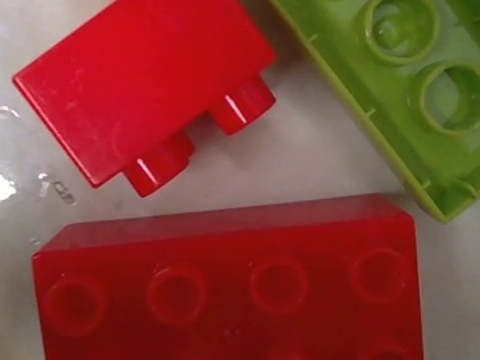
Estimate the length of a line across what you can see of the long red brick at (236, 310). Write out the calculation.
Real span ≈ 6.2 cm
Opposite edges: (42, 331), (418, 292)
Span in pixels = √((418 − 42)² + (331 − 292)²) = 378 px
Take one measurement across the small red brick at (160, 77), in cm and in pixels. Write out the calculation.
Real span ≈ 3.1 cm
Opposite edges: (65, 148), (248, 13)
Span in pixels = √((248 − 65)² + (148 − 13)²) = 227 px
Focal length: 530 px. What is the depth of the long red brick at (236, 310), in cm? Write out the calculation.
Distance = focal length × real span / span in pixels = 530 × 6.2 / 378 = 8.7 cm
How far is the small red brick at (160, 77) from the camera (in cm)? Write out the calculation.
Distance = focal length × real span / span in pixels = 530 × 3.1 / 227 = 7.2 cm
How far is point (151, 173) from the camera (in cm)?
7.6
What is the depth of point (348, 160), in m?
0.10
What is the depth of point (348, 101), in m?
0.09
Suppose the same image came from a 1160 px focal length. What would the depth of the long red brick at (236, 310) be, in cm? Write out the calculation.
Distance = focal length × real span / span in pixels = 1160 × 6.2 / 378 = 19.0 cm
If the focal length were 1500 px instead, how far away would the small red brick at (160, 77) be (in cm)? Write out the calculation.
Distance = focal length × real span / span in pixels = 1500 × 3.1 / 227 = 20.5 cm
